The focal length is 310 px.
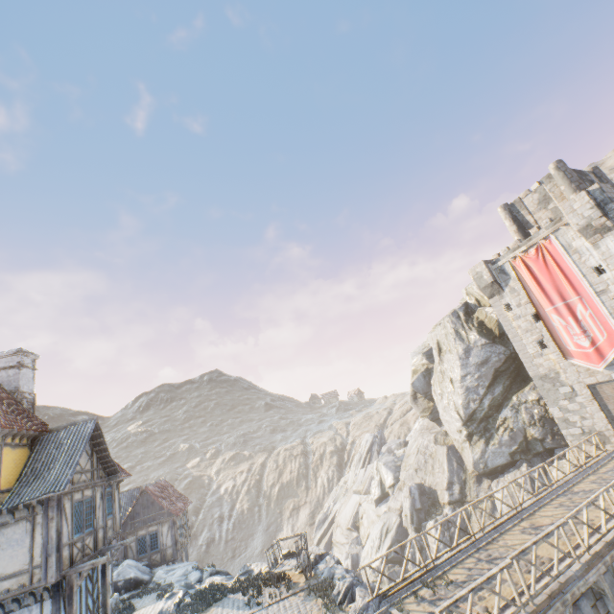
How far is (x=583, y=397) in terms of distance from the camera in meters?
20.1

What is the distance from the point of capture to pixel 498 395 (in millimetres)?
25953

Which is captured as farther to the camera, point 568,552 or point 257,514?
point 257,514

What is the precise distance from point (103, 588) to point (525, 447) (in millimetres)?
28842

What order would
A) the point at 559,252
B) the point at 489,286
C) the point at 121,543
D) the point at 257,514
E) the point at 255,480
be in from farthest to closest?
1. the point at 255,480
2. the point at 257,514
3. the point at 489,286
4. the point at 559,252
5. the point at 121,543

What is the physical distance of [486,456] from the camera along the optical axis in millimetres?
26031

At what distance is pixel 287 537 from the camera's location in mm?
16359

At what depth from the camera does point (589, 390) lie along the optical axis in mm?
19766

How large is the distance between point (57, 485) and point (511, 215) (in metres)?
35.8

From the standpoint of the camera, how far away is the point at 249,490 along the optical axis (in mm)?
56312

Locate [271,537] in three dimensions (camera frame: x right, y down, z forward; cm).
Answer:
(-528, 3387, 4506)

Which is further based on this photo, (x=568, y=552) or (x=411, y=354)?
(x=411, y=354)

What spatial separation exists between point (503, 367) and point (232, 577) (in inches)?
976

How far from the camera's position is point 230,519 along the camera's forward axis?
50.2 metres

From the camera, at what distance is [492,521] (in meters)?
14.1

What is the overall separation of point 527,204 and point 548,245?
789 centimetres

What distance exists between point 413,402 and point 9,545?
1497 inches

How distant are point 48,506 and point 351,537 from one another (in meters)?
35.0

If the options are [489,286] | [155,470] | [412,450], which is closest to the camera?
[489,286]

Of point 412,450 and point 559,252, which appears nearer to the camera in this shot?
point 559,252

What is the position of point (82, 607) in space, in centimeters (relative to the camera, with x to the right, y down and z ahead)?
(-945, 1263, 1289)

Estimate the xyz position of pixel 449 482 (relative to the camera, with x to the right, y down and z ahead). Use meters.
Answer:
(13.57, 16.68, 29.25)

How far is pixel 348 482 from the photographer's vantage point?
154ft
